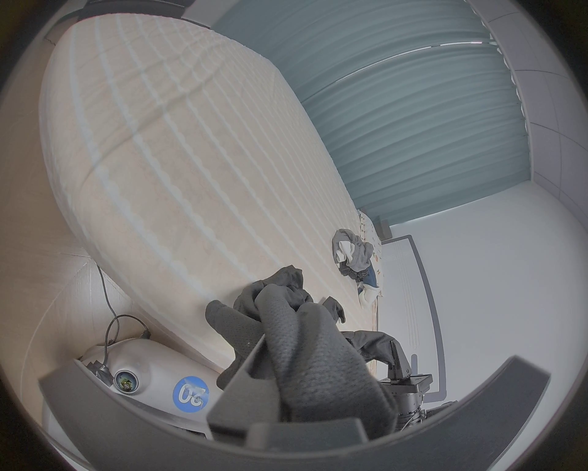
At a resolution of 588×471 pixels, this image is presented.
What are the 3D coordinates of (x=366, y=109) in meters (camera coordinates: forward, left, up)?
(1.175, -0.687, 1.194)

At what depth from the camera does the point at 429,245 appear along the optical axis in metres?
1.238

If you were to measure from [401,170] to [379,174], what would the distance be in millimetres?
240

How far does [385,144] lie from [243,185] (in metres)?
1.622

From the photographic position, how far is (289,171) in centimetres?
53.3

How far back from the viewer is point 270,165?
1.458ft

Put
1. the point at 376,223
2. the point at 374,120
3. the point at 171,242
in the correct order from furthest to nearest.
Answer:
the point at 376,223, the point at 374,120, the point at 171,242

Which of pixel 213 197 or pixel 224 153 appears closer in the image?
pixel 213 197

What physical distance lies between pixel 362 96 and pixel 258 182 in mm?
1556

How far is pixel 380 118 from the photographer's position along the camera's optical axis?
1.180 meters

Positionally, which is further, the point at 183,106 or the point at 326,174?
the point at 326,174

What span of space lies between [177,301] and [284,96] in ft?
3.630

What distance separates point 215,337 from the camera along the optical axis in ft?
0.680

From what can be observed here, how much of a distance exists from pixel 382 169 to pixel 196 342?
1.882 meters

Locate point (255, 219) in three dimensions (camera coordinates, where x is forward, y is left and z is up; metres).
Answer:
(0.342, 0.083, 0.036)

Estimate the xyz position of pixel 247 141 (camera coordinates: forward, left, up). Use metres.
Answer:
(0.385, 0.124, 0.254)

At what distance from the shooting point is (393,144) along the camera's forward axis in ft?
4.208

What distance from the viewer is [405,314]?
3.008ft

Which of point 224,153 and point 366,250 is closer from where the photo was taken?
point 224,153

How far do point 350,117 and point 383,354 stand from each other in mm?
1759

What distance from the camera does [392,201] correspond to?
163.6cm

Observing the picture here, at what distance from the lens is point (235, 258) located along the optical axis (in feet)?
0.900

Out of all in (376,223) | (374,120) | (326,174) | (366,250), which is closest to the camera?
(366,250)
